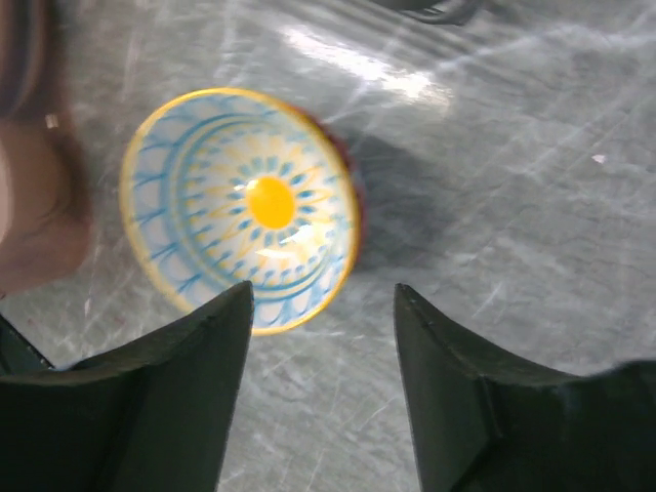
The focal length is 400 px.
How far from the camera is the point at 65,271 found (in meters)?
0.41

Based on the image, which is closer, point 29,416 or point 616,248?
point 29,416

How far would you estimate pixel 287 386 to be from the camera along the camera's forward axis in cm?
31.6

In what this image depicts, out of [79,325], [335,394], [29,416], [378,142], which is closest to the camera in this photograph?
[29,416]

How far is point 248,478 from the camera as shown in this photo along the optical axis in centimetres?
35.8

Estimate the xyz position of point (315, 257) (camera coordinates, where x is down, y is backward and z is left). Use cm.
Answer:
(0.8, -22.4, 1.1)

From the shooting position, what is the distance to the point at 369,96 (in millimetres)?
243

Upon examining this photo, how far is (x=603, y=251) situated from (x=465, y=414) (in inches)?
7.21

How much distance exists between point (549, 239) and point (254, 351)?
0.23 m

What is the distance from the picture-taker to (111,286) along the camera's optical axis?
39.3cm

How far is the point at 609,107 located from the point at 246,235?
0.20 m

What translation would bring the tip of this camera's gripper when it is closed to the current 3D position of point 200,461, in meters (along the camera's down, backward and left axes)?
(0.033, 0.056, 0.026)

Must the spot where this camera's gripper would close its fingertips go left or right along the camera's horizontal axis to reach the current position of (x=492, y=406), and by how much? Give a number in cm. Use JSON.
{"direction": "right", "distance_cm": 2.6}

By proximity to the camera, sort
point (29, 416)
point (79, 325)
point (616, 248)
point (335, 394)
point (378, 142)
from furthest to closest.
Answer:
point (79, 325)
point (335, 394)
point (378, 142)
point (616, 248)
point (29, 416)

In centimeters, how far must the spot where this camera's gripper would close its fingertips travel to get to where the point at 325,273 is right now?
5.4

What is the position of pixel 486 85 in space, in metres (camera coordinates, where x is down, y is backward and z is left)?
(-0.085, -0.214, -0.081)

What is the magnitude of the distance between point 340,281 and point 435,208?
0.285ft

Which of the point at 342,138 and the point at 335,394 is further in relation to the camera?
the point at 335,394

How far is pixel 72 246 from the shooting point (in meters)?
0.40

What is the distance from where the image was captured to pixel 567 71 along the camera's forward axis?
0.647ft

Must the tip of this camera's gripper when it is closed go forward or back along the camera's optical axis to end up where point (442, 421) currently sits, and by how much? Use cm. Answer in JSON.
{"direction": "back", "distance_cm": 6.9}

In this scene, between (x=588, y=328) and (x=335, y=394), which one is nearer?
(x=588, y=328)

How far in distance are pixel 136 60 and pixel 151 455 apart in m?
0.34

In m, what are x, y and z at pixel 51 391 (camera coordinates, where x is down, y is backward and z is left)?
(0.017, -0.046, 0.033)

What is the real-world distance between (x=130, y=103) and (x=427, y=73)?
248 mm

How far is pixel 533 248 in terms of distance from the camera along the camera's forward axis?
219 millimetres

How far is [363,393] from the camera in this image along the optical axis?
28.6 cm
